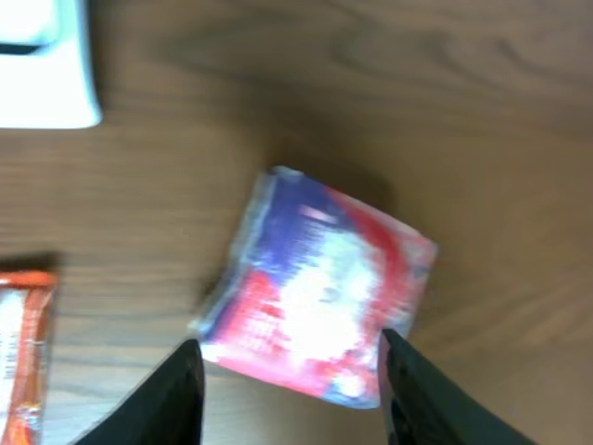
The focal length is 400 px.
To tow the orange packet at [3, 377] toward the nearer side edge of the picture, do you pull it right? no
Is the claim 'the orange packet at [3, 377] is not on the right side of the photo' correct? yes
